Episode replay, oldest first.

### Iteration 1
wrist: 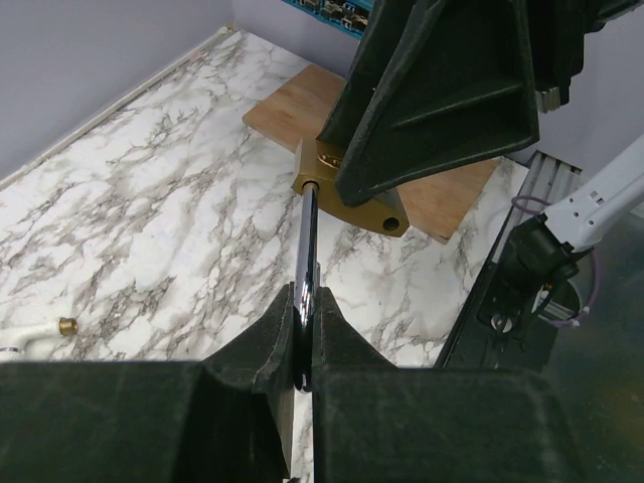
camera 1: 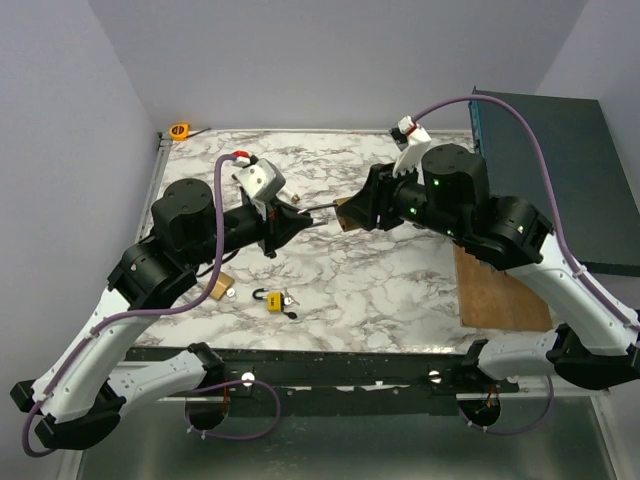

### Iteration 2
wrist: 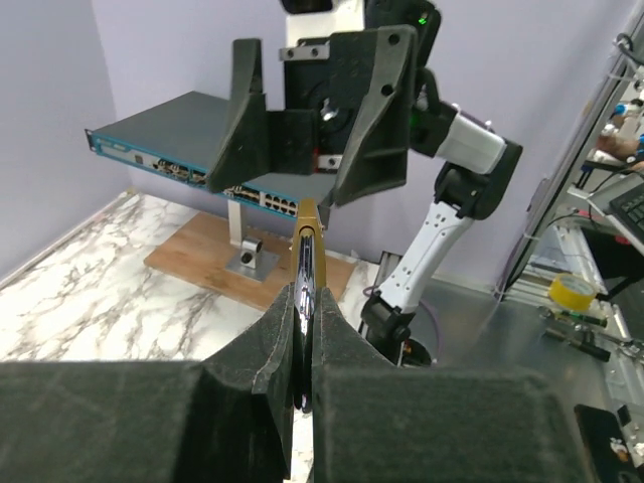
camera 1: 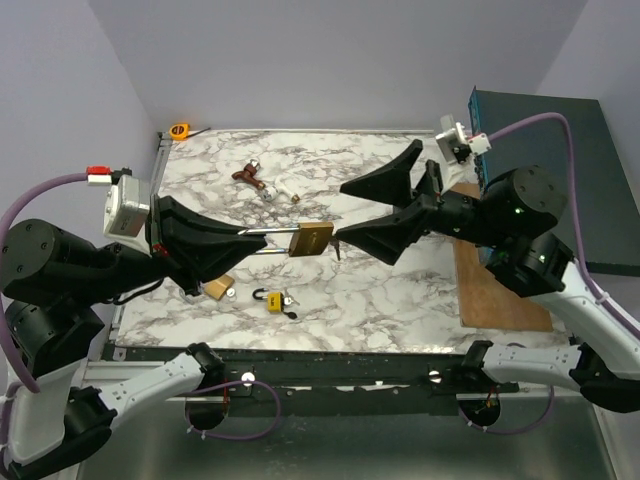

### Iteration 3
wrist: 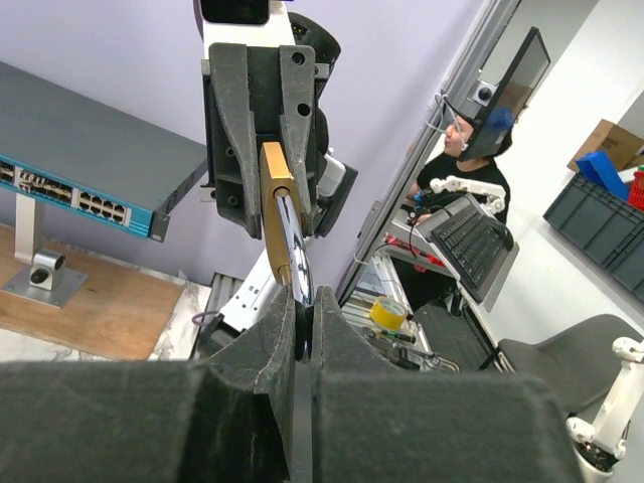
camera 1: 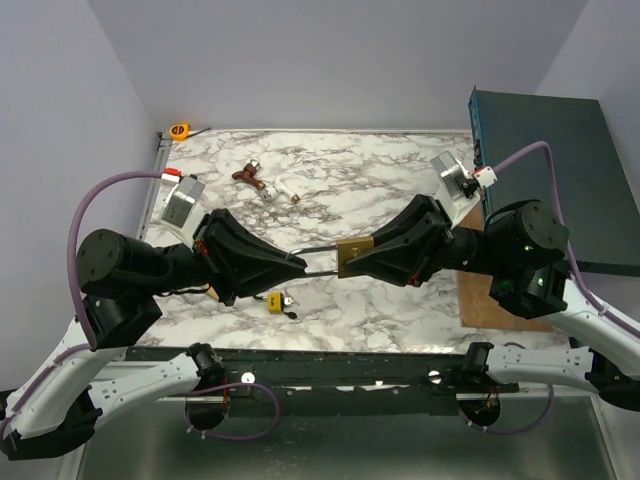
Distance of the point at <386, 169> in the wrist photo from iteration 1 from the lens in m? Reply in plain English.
It's about 0.163 m away.
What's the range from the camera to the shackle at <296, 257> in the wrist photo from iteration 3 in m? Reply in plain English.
Approximately 0.141 m.
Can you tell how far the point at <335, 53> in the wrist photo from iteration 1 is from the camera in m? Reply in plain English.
Around 0.824 m.
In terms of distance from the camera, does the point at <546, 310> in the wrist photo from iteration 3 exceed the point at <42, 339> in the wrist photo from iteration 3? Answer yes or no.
Yes
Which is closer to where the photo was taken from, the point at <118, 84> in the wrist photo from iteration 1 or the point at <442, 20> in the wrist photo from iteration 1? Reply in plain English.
The closer one is the point at <442, 20> in the wrist photo from iteration 1.
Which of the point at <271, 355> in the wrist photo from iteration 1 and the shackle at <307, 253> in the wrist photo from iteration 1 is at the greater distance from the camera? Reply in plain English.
The shackle at <307, 253> in the wrist photo from iteration 1, it's more distant.
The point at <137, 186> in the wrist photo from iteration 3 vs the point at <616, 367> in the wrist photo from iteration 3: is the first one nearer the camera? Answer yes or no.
Yes
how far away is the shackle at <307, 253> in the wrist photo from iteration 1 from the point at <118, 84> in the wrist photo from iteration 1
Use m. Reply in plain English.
Close to 0.778 m.
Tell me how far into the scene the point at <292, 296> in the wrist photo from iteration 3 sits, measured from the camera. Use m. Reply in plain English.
Looks like 0.131 m.
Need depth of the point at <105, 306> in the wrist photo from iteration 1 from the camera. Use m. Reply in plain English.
0.543 m.
